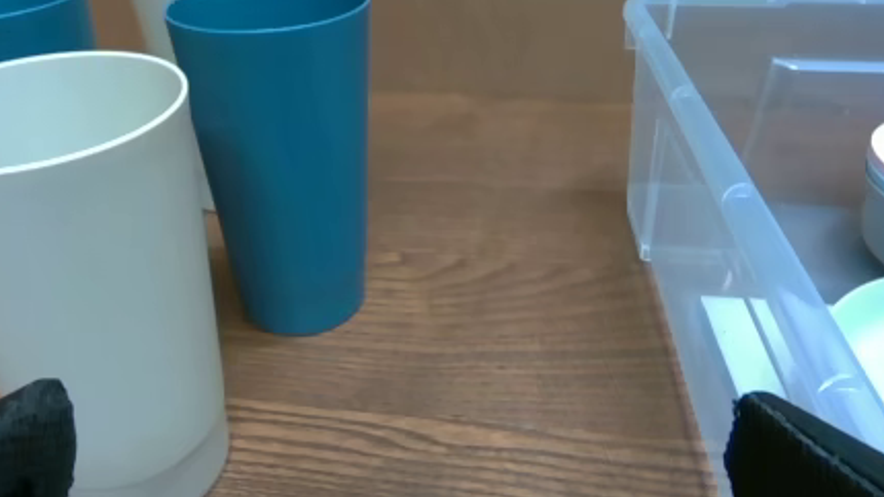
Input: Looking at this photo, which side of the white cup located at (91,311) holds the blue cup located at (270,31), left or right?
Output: right
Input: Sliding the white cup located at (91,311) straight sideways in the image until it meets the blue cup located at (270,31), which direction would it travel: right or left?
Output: right
